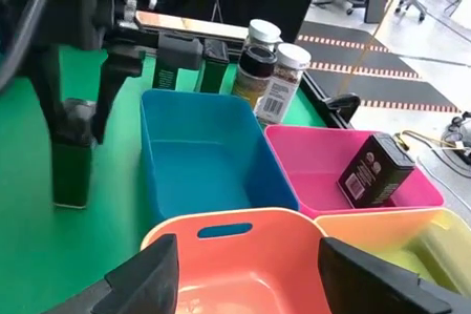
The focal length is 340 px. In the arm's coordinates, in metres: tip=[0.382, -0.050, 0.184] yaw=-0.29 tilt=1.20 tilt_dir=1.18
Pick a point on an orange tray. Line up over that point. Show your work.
Orange tray: at (237, 262)
Where the gripper would land: below the picture
Error right in the picture ≈ 0.043 m
Error up in the picture ≈ 0.114 m
Picture right, in the arm's axes = (cos(yaw), sin(yaw)) = (cos(-0.29), sin(-0.29)) = (0.958, -0.286)
Picture up, in the arm's axes = (-sin(yaw), cos(yaw)) = (0.286, 0.958)
Move = error right × picture right + error up × picture up = 0.043 × (0.958, -0.286) + 0.114 × (0.286, 0.958) = (0.074, 0.097) m
Goal = tip + move = (0.382, -0.050) + (0.074, 0.097) = (0.456, 0.047) m
Length of the move = √(0.074² + 0.097²) = 0.122 m
Lined up before the move (within 0.02 m)? 0.122 ≥ 0.02, so no
